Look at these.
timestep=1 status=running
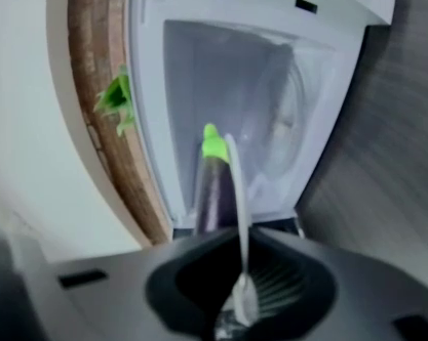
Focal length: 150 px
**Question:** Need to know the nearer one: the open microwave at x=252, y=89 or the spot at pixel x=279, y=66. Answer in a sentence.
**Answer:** Out of the open microwave at x=252, y=89 and the spot at pixel x=279, y=66, closest to the camera is the spot at pixel x=279, y=66.

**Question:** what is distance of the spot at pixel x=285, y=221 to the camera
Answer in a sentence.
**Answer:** The distance between the lens and the spot at pixel x=285, y=221 is 27.3 cm.

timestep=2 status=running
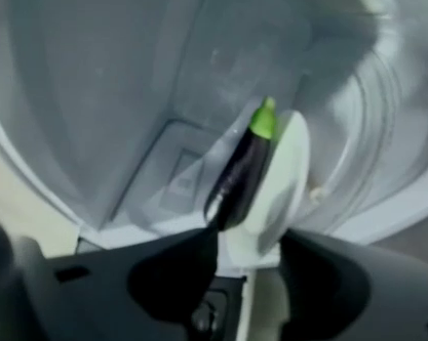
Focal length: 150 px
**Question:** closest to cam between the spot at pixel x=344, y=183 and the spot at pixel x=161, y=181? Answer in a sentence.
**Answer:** Checking the spot at pixel x=344, y=183 against the spot at pixel x=161, y=181, the one with less depth is the spot at pixel x=344, y=183.

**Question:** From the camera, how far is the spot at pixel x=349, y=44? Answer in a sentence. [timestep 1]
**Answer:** The spot at pixel x=349, y=44 is at a depth of 9.1 cm.

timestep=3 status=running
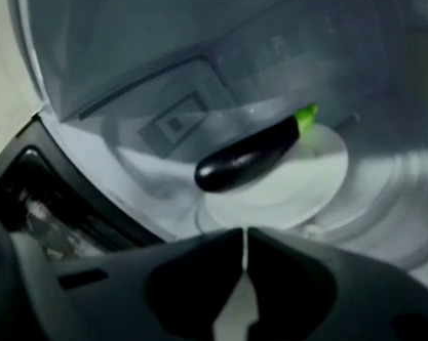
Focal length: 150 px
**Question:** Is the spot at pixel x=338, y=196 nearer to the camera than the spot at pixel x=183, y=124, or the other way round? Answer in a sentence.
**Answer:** The nearer to the camera, of the spot at pixel x=183, y=124 and the spot at pixel x=338, y=196, is the spot at pixel x=338, y=196.

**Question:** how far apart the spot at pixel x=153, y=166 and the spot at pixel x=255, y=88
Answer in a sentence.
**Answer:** The distance from the spot at pixel x=153, y=166 to the spot at pixel x=255, y=88 is 21.4 cm.

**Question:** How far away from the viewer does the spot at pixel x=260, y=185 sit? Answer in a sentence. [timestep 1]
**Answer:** The spot at pixel x=260, y=185 has a depth from the camera of 31.6 cm.

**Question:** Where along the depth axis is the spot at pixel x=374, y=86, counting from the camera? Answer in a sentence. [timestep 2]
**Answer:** The spot at pixel x=374, y=86 lies at roughly 5.3 cm from the camera.

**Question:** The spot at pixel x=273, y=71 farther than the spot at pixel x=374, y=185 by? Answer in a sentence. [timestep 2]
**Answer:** The front-to-back separation from the spot at pixel x=374, y=185 back to the spot at pixel x=273, y=71 is 16.2 cm.

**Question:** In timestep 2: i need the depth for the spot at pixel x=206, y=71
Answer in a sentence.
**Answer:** Looking through the camera, the spot at pixel x=206, y=71 is about 23.4 cm away.

